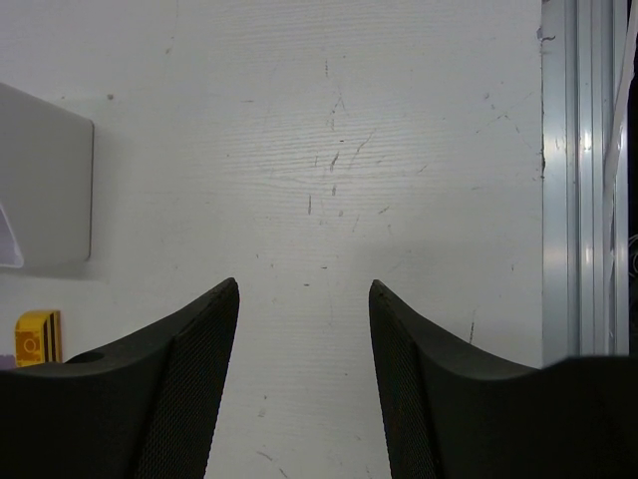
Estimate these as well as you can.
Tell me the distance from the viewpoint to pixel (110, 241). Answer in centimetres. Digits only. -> 38.3
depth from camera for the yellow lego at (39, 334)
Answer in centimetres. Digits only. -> 37.8
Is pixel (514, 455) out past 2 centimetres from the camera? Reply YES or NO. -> YES
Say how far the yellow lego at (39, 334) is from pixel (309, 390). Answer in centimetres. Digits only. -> 27.1
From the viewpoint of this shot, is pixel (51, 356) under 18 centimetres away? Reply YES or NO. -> NO
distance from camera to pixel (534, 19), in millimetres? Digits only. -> 303
